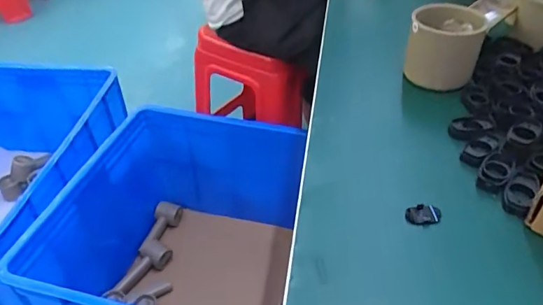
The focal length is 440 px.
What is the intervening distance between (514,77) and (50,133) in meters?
1.182

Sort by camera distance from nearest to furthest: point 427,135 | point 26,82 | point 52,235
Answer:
point 427,135
point 52,235
point 26,82

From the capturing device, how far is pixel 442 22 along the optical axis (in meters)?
0.378

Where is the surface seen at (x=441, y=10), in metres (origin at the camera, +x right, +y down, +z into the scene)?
(0.142, -0.119, 0.364)

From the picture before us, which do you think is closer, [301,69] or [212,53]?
[301,69]

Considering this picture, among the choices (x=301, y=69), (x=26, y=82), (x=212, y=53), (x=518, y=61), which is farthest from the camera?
(x=26, y=82)

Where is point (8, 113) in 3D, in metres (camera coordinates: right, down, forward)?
(-0.707, -0.105, 1.175)

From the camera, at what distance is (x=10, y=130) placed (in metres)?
1.196

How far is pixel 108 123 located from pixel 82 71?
0.150 metres

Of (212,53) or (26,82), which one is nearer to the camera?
(212,53)

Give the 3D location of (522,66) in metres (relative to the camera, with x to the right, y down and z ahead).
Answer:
(0.203, -0.070, 0.354)

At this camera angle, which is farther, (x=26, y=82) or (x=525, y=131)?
(x=26, y=82)

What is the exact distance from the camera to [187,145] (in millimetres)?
1003

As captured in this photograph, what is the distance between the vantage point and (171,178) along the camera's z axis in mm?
1067

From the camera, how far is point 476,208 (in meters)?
0.267

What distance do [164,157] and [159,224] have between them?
0.171 m

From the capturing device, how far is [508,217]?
0.260 meters

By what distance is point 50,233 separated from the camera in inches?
29.80

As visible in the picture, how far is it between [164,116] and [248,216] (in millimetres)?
344

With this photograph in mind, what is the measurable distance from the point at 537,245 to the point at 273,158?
76.0 cm

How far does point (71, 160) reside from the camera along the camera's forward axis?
89.2cm

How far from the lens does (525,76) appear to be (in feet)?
1.121

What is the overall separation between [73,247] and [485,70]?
2.499 feet
